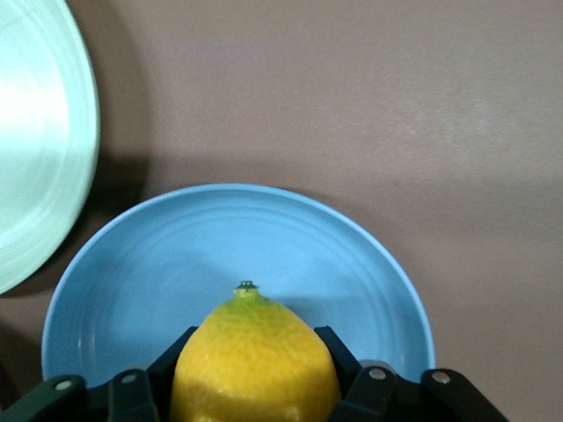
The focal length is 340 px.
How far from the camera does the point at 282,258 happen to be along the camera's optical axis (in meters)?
0.18

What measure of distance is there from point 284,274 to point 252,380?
8.1 centimetres

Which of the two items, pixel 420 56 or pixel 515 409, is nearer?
pixel 420 56

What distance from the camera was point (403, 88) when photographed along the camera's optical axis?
17.1 cm

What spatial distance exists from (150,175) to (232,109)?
0.06m

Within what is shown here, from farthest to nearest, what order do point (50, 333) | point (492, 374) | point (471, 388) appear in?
point (492, 374) → point (50, 333) → point (471, 388)

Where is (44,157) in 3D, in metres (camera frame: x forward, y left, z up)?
(0.173, 0.122, 0.028)

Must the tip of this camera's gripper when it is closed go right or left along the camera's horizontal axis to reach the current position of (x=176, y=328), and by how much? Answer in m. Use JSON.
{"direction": "left", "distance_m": 0.048}

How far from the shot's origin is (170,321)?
0.615 feet

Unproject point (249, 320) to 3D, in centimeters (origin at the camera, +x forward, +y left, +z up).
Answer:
(12.1, 1.2, -3.8)

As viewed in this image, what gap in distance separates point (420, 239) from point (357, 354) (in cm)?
7.2

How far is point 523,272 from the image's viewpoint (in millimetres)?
186

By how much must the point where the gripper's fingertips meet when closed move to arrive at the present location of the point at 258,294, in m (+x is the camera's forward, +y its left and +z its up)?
(-0.027, -0.001, 0.027)

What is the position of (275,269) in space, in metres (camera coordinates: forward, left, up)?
(0.181, 0.004, -0.030)

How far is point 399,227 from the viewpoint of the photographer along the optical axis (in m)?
0.18

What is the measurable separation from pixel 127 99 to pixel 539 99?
21.0 centimetres

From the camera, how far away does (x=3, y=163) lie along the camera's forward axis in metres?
0.17

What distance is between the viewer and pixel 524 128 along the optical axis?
6.82 inches

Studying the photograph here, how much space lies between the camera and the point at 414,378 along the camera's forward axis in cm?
10.4

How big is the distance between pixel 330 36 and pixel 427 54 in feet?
0.16

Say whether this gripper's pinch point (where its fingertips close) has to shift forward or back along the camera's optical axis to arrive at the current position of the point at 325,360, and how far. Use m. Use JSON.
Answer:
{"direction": "back", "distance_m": 0.047}

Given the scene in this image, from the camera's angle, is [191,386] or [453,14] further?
[453,14]

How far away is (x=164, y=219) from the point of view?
0.17 m

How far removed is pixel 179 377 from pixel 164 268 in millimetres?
81

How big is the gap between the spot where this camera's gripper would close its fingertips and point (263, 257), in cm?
4.0

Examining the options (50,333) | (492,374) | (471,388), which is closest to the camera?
(471,388)
